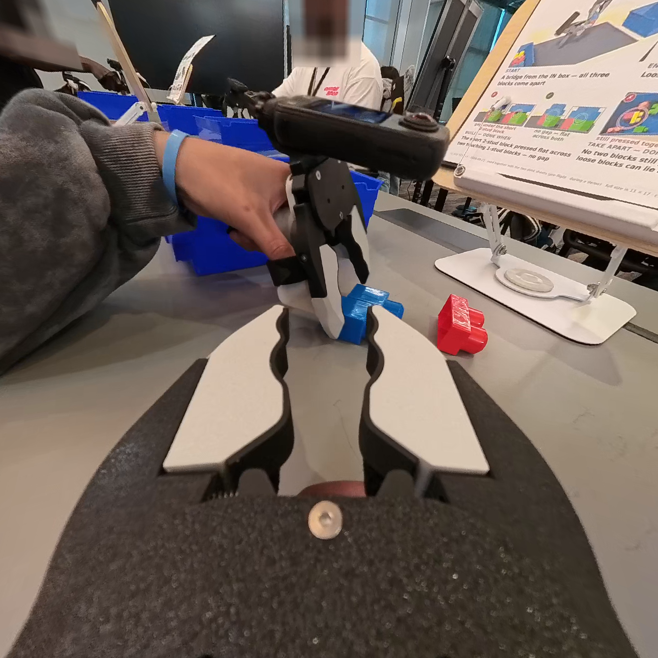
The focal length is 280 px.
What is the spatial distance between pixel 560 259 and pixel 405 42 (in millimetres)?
6764

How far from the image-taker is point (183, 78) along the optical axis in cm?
169.0

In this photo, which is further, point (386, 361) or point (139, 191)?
point (139, 191)

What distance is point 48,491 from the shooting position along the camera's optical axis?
155mm

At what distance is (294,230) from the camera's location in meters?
0.204

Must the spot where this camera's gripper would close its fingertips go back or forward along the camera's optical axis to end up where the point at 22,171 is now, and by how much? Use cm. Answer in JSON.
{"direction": "forward", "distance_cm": 2.0}

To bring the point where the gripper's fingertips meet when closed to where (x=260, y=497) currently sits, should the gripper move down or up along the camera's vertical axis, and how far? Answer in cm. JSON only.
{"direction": "down", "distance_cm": 4.3}

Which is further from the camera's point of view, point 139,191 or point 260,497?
point 139,191

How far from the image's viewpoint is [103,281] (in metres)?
0.229

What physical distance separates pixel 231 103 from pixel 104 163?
3.773 ft

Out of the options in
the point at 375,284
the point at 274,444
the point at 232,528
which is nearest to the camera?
the point at 232,528

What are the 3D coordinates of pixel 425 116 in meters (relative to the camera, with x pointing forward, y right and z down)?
(0.160, 0.056, -0.123)

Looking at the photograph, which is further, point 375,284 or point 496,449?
point 375,284

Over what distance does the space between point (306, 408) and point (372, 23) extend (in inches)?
271.65

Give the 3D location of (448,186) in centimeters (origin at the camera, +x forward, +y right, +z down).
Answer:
(35.7, 15.5, -18.4)

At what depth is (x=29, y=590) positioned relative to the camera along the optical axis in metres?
0.125

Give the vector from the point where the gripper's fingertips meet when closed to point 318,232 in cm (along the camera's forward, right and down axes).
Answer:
(6.8, -0.7, -6.4)

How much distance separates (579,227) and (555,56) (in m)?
0.193

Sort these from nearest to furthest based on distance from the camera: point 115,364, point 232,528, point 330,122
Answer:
point 232,528
point 330,122
point 115,364

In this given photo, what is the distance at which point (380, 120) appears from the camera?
0.547 ft

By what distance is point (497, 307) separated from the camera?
0.349 meters

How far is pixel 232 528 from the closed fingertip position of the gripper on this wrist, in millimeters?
107

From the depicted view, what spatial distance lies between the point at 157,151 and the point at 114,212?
0.183 feet

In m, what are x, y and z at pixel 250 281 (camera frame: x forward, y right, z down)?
(0.353, -0.100, -0.061)

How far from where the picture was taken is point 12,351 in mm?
210

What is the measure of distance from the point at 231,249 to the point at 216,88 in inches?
154.58

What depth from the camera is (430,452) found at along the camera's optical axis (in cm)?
6.4
